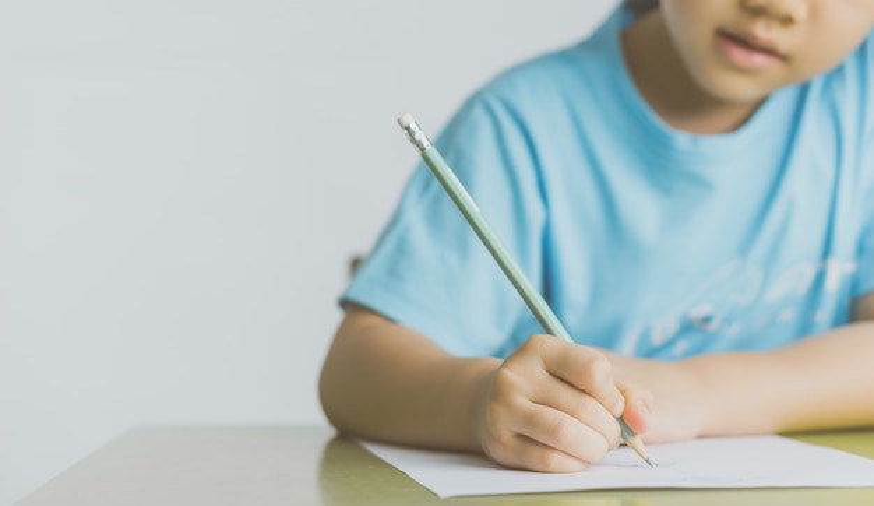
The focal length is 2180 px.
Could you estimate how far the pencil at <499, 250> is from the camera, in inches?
~35.2 inches
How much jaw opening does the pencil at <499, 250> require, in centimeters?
~0.6 centimeters
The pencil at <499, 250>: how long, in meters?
~0.175 meters
